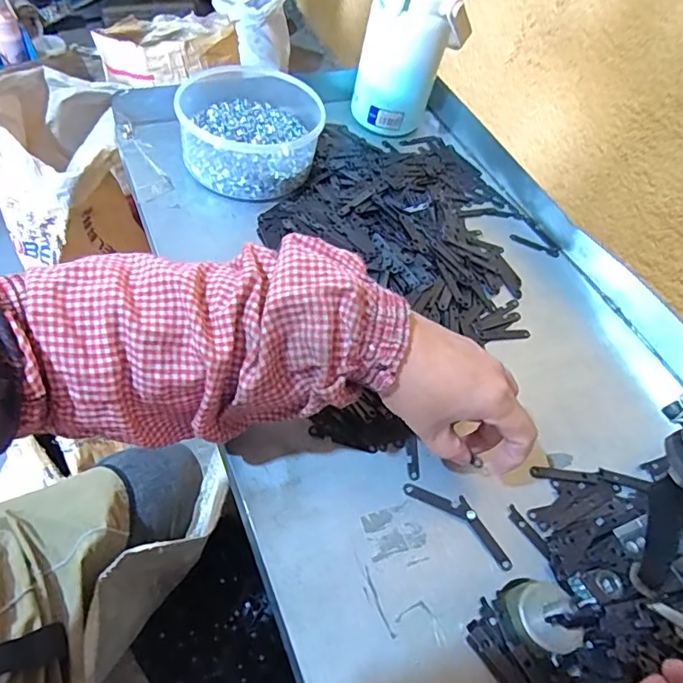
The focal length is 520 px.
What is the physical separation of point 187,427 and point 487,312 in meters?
0.29

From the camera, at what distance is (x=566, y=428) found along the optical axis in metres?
0.44

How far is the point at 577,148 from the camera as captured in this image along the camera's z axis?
1.40m

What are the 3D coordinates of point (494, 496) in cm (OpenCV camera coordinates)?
(11.0, 11.4, 38.9)

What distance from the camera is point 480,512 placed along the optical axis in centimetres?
37.9

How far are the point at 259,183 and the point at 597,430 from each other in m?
0.38

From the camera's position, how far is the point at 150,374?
0.941 ft

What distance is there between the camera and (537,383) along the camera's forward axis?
1.514 ft

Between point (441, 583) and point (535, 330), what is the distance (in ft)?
0.82

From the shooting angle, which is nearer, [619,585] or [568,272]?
[619,585]

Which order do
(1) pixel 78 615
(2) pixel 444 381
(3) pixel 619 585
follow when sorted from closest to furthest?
1. (2) pixel 444 381
2. (3) pixel 619 585
3. (1) pixel 78 615

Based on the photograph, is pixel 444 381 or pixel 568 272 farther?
pixel 568 272

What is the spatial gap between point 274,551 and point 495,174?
494 mm

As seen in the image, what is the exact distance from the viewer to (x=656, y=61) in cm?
118.9

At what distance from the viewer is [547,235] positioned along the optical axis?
57.9 cm

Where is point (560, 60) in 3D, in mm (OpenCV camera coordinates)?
(553, -717, 1385)

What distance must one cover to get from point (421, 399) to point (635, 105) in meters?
1.25

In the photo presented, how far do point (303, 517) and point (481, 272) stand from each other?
0.30 metres

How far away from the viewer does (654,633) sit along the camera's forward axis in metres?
0.34

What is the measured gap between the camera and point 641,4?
1179 mm

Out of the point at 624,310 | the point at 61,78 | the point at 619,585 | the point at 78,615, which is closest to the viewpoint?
the point at 619,585

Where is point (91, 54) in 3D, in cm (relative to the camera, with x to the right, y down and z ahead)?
(-72.0, -82.3, 144.3)

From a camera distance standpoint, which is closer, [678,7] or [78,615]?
[78,615]
